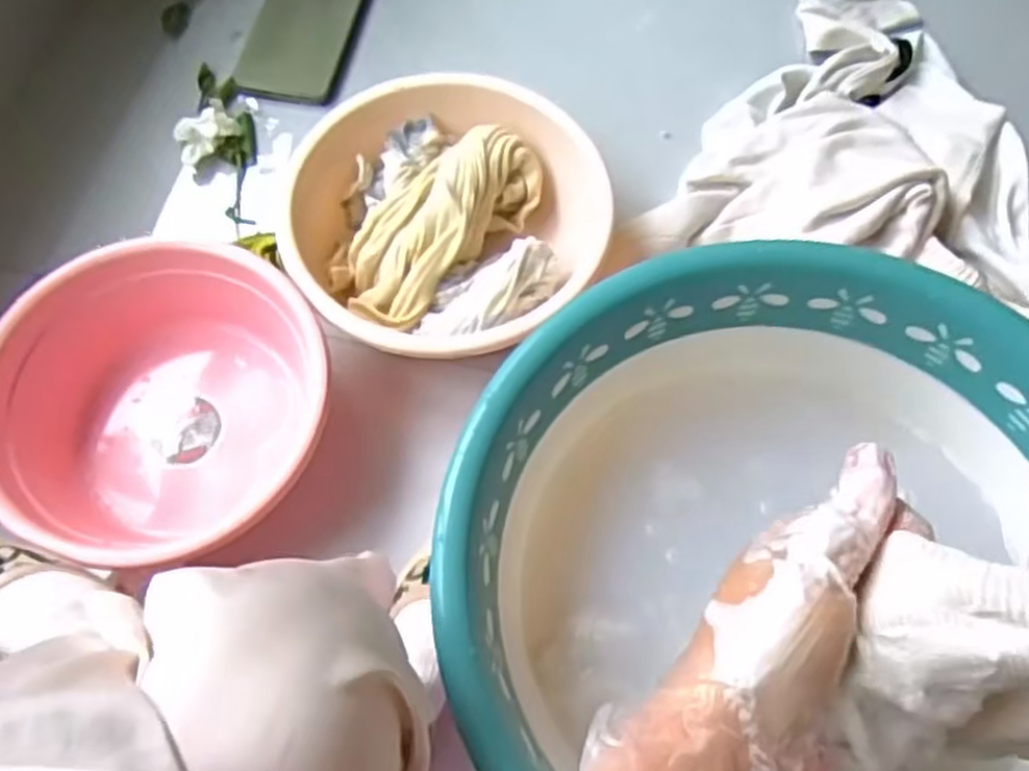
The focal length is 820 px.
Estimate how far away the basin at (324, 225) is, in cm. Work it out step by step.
Edge pixels: (277, 215), (614, 215)
True size ≈ 35.1 cm
Size in the image = 614 − 277 = 337 px
Distance from the camera = focal length × true size ÷ size in the image = 820 × 35.1 ÷ 337 = 85.4 cm
